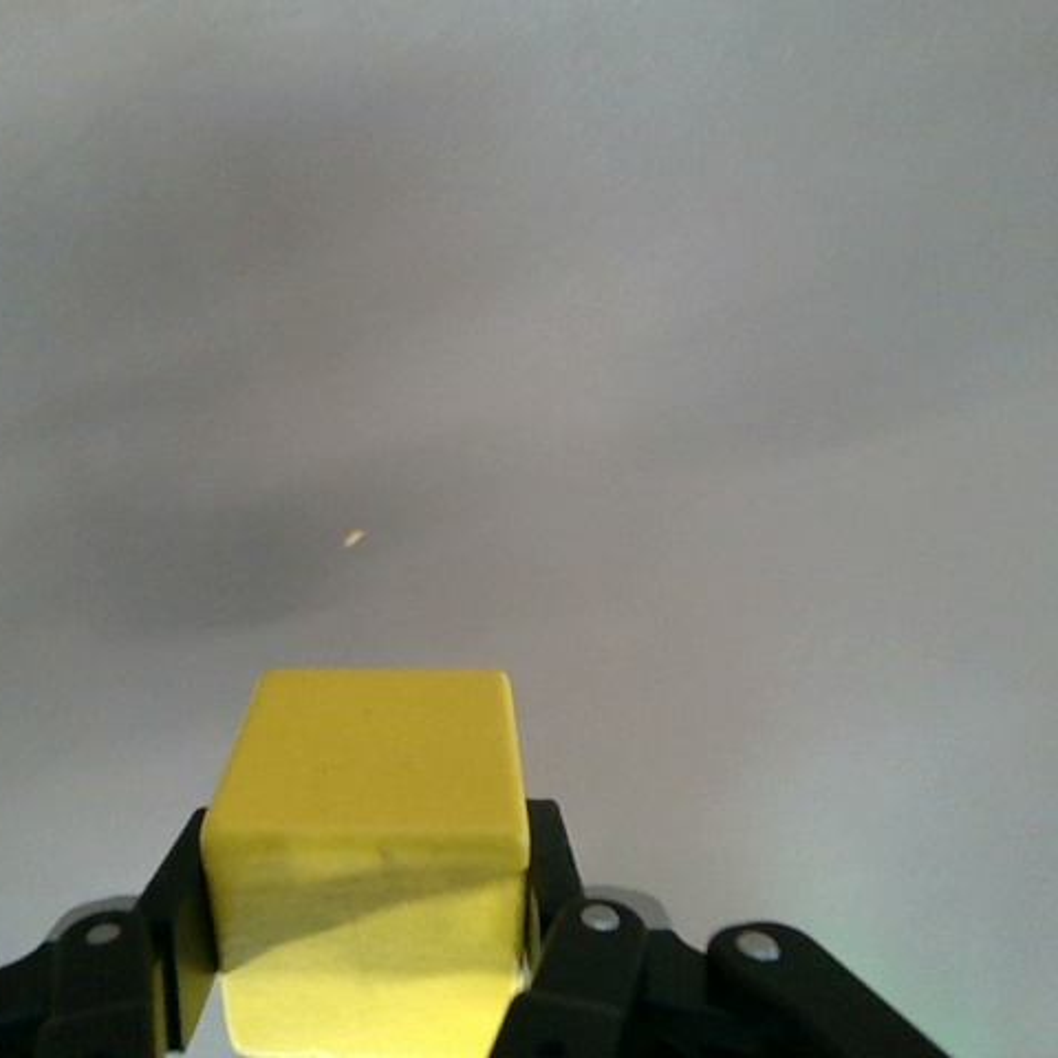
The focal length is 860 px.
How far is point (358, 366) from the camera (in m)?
0.292
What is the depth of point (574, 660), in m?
0.359
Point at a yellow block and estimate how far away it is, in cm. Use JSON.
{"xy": [364, 838], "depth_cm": 12.7}
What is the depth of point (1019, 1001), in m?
0.497
